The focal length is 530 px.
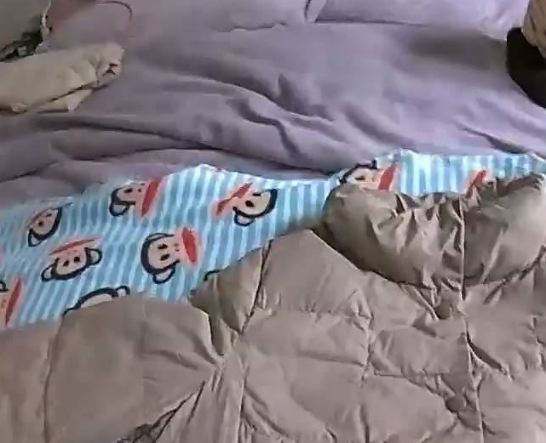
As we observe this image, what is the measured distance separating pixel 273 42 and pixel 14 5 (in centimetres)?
137.9

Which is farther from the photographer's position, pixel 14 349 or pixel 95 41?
pixel 95 41

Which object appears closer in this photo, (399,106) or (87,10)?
(399,106)

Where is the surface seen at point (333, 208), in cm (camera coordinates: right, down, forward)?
(6.1, -1.4, 53.5)

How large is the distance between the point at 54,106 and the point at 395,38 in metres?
0.644

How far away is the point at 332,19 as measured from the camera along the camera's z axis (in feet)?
4.016

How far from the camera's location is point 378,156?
665 millimetres

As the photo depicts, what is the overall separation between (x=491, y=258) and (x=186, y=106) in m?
0.553

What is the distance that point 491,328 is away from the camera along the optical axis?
15.85 inches

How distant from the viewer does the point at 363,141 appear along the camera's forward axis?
0.695 meters

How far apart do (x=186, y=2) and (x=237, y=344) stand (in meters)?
1.178

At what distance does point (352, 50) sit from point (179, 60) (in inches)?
12.96

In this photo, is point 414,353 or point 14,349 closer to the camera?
point 414,353

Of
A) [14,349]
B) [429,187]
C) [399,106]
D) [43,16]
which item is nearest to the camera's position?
[14,349]

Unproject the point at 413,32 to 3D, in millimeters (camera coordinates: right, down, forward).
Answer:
(268, -401, 1003)

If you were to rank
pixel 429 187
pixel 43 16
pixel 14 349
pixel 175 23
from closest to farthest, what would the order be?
pixel 14 349 < pixel 429 187 < pixel 175 23 < pixel 43 16

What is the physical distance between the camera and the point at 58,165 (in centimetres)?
79.4

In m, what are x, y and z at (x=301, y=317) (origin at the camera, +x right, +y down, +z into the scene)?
(0.024, 0.081, 0.436)

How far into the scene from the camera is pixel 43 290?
56.8 cm

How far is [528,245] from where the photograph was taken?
455 mm

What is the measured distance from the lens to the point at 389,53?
92.2 cm

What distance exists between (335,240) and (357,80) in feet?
1.393

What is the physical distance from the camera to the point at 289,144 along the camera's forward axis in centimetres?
71.0
